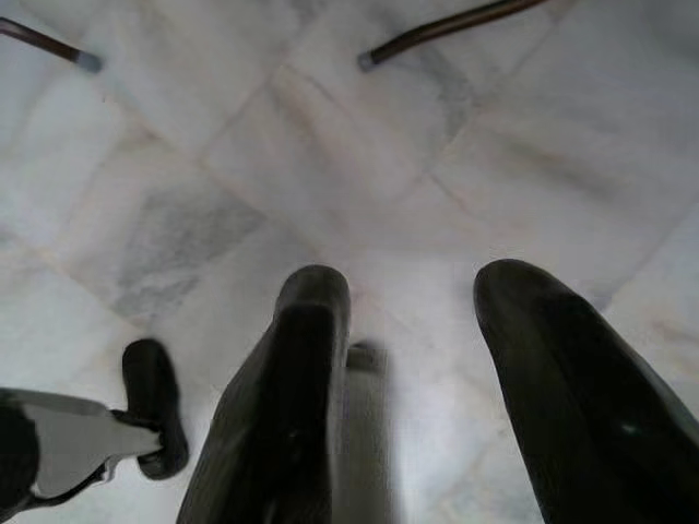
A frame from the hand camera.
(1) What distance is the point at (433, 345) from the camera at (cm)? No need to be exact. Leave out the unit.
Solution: 62
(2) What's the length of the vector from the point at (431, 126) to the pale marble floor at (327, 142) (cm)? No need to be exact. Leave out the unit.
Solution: 16
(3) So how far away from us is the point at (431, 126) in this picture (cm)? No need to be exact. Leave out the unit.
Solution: 65
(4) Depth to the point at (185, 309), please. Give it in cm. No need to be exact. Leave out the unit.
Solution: 64
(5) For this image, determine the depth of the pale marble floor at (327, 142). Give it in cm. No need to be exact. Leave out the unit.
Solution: 66
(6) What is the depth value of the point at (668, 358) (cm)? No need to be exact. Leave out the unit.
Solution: 62
